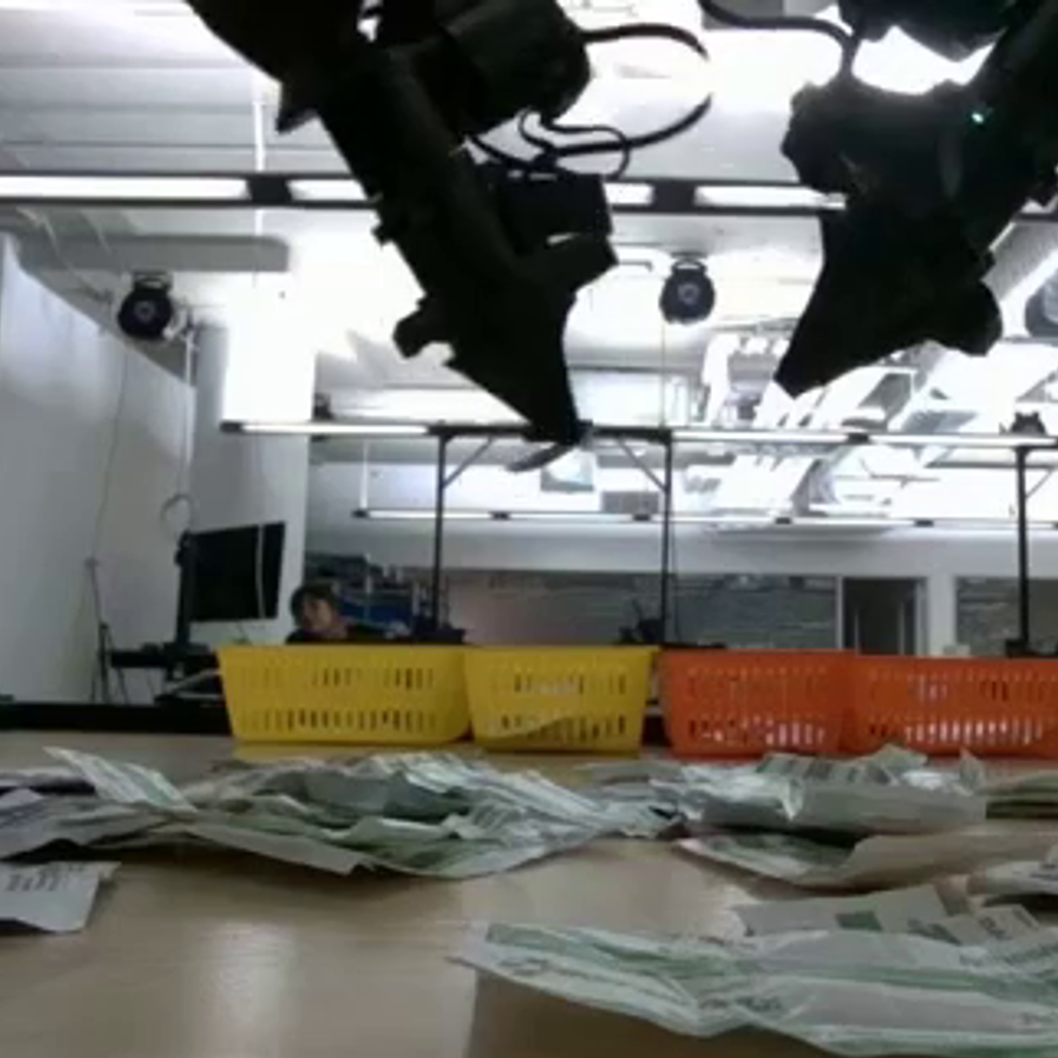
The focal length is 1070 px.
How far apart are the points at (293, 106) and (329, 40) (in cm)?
5.0
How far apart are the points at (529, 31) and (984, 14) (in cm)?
21.5
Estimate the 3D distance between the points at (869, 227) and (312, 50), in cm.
28.2
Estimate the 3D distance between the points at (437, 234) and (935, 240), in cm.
23.4
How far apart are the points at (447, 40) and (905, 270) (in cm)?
25.6
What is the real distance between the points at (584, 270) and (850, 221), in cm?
11.8
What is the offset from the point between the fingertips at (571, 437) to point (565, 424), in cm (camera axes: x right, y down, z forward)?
-0.3, -0.6, -1.0
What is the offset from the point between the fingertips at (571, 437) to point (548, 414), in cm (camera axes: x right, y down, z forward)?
-1.1, -1.0, -1.8
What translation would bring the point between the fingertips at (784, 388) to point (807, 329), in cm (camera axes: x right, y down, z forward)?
0.8, -2.4, -1.4
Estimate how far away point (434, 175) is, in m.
0.511
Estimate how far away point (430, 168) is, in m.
0.510
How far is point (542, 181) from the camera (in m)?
0.542
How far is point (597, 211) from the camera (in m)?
0.558
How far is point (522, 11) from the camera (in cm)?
52.8
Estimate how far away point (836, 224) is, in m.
0.456
